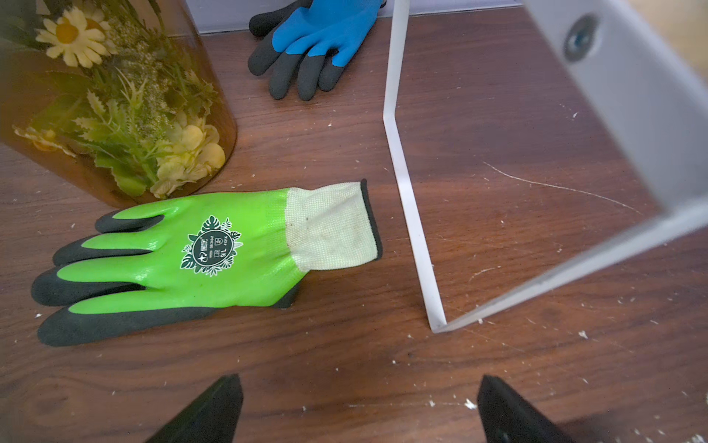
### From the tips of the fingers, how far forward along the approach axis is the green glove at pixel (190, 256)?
Approximately 9.5 cm.

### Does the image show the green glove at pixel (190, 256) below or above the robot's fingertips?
Above.

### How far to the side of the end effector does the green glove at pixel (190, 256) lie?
12.0 cm to the left.

